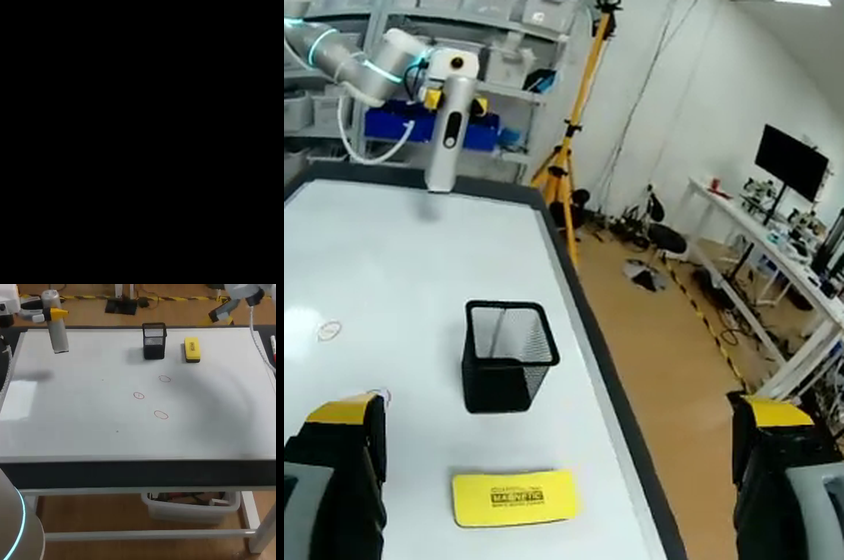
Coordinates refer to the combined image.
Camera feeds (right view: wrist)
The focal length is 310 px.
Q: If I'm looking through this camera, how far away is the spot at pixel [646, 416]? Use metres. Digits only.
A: 1.277
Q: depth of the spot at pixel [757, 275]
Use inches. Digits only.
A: 123.3
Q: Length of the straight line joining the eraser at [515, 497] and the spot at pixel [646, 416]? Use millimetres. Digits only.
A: 1218
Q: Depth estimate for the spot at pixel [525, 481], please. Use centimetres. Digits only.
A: 23.2
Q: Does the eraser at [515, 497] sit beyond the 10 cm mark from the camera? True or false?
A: True.
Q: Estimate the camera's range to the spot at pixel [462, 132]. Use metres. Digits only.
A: 0.404
